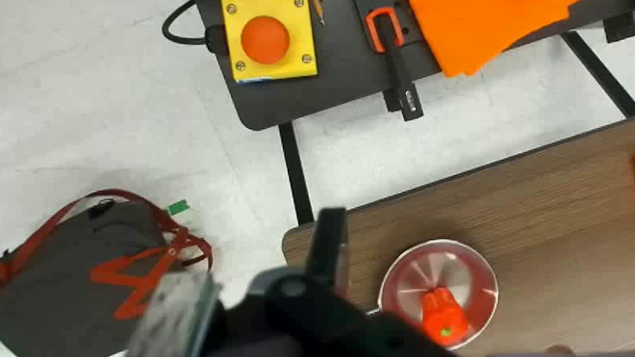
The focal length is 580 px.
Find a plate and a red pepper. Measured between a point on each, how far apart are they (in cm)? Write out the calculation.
Plate: pixel (405, 279), depth ~ 68.7 cm
Red pepper: pixel (444, 317), depth ~ 66.0 cm
Difference in the image plane ~ 5.8 cm
Depth difference = 68.7 - 66.0 = 2.7 cm
Total distance = sqrt(difference in the image plane**2 + depth difference**2) = sqrt(5.8**2 + 2.7**2) = 6.4 cm
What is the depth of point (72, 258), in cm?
117.6
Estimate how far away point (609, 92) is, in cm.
120.8
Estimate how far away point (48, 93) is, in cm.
124.7
